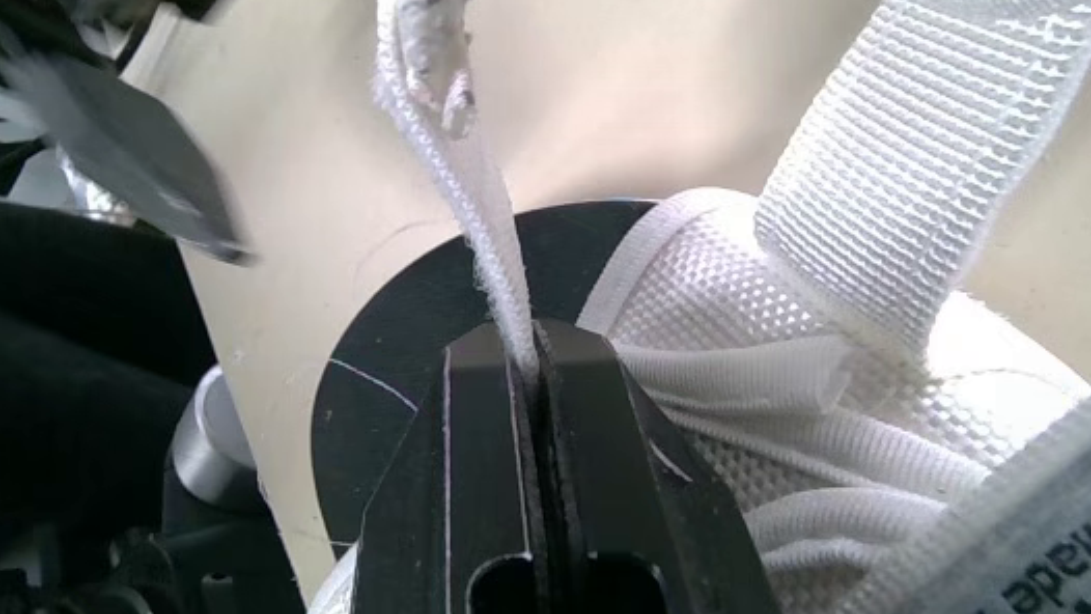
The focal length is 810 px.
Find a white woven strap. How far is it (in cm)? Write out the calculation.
Position in the image: (942, 106)
Opposite edges: (836, 69), (1019, 179)
Span in pixels = sqrt((1019 - 836)**2 + (179 - 69)**2) = 214 px
Real span ~ 2.6 cm
Distance from the camera = focal length * real span / span in pixels = 810 * 2.6 / 214 = 9.8 cm
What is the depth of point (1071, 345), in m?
0.098
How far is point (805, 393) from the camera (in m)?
0.098
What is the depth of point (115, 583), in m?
0.343
